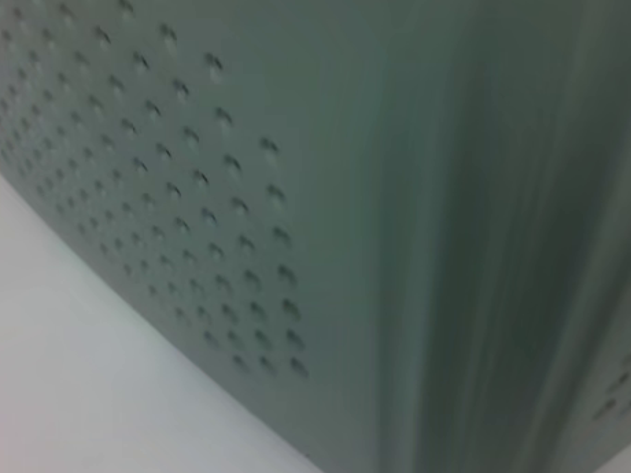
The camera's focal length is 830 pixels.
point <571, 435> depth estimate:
15.9 cm
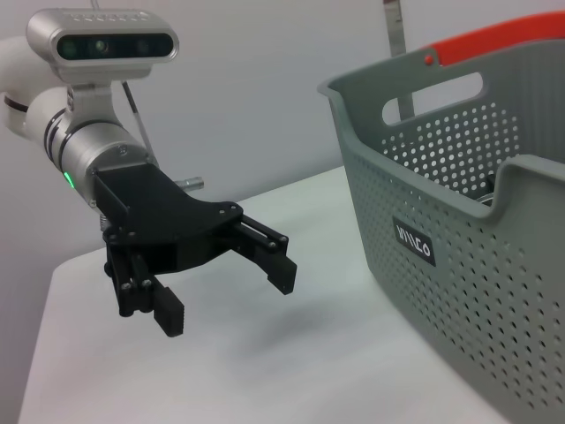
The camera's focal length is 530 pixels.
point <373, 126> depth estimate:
51.6 cm
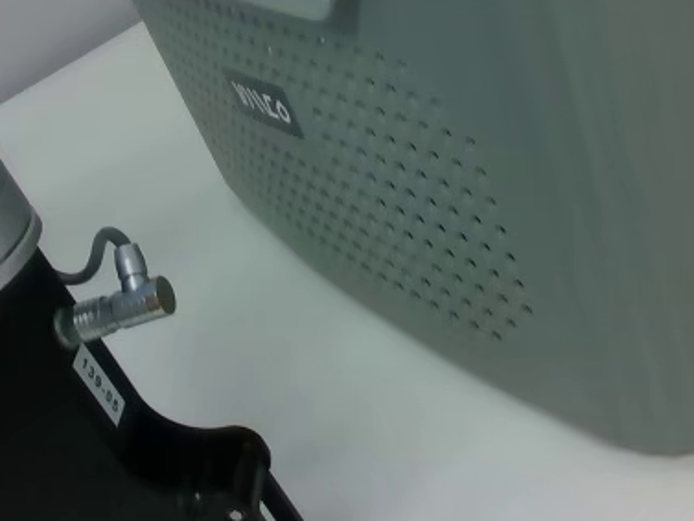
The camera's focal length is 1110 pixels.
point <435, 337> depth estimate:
41.5 cm
